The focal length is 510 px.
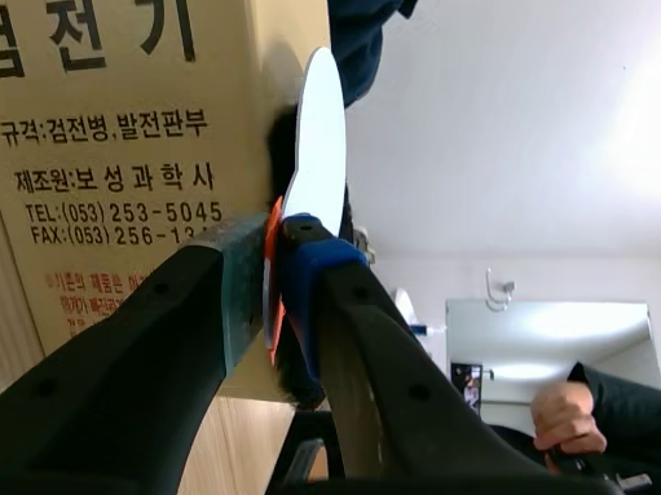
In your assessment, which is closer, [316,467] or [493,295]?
[316,467]

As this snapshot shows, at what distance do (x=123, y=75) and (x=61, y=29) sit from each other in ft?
0.07

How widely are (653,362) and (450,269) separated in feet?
3.10

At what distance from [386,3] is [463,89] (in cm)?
96.6

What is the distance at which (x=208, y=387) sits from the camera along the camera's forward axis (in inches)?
3.82

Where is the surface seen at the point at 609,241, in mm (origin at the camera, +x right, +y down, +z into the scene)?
(1207, -29, 2189)

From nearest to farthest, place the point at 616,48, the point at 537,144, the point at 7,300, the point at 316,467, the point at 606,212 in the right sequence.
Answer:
the point at 7,300 < the point at 316,467 < the point at 616,48 < the point at 537,144 < the point at 606,212

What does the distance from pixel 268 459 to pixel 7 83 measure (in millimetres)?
387

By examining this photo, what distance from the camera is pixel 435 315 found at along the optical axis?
2.49m

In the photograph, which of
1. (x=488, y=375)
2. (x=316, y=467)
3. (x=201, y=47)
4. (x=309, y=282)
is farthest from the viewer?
(x=488, y=375)

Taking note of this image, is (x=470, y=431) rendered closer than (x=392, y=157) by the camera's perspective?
Yes

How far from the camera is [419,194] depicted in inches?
78.98

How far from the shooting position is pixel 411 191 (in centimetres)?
200.1

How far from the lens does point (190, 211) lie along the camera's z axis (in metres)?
0.15

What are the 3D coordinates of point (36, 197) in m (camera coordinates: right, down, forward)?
(-0.095, -0.016, 0.161)

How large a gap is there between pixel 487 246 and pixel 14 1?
7.818 ft

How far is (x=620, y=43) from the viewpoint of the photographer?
47.86 inches

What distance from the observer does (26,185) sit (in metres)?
0.16

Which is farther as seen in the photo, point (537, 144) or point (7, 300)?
point (537, 144)

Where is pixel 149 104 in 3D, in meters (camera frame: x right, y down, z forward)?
(-0.051, -0.040, 0.139)

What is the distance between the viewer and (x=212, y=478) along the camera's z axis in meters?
0.34

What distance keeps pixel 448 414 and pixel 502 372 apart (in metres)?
2.92

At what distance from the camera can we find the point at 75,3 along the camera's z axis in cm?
13.2
